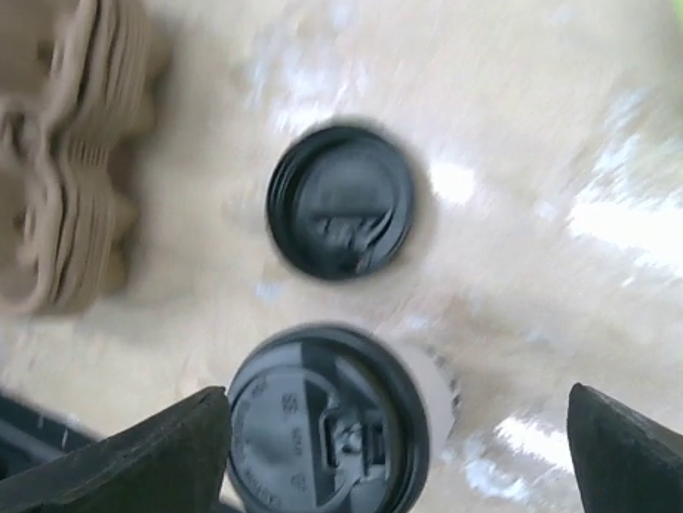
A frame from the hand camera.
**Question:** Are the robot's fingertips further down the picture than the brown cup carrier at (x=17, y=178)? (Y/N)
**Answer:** Y

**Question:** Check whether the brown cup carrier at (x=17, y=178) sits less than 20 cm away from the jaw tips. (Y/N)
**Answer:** N

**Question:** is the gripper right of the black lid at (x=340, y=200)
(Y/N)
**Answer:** Y

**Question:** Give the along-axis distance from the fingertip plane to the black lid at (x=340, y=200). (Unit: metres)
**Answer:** 0.193 m

